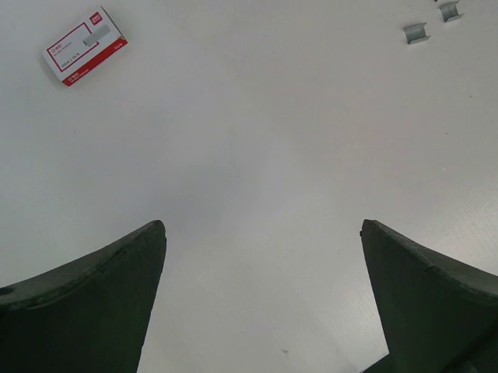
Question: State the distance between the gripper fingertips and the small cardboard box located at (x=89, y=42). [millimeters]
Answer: About 260 mm.

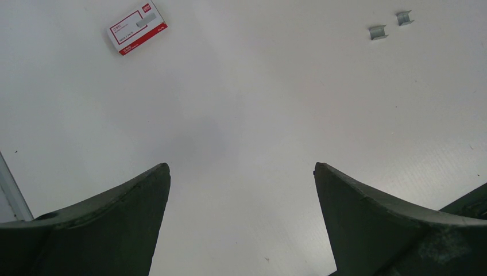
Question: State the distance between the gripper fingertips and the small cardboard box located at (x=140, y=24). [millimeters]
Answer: About 256 mm.

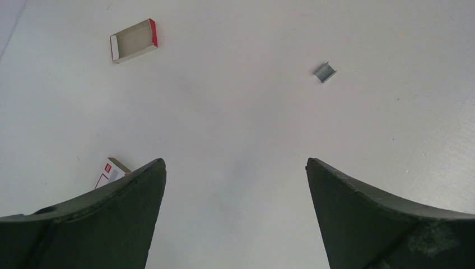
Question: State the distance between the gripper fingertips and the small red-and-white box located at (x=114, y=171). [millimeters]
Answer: About 219 mm.

